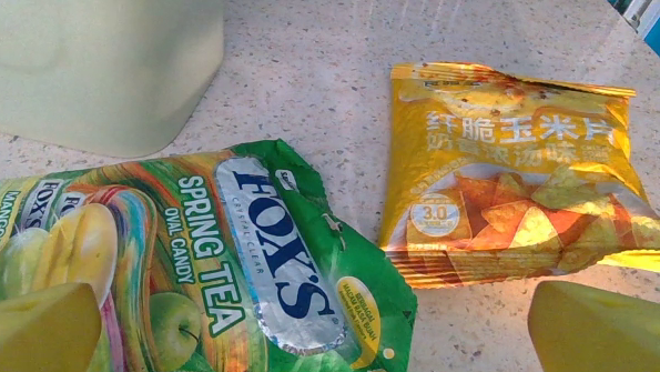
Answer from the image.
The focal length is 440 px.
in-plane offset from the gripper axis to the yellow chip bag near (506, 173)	right: 0.090 m; down: 0.028 m
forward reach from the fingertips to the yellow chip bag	0.106 m
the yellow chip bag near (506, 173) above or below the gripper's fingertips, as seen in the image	above
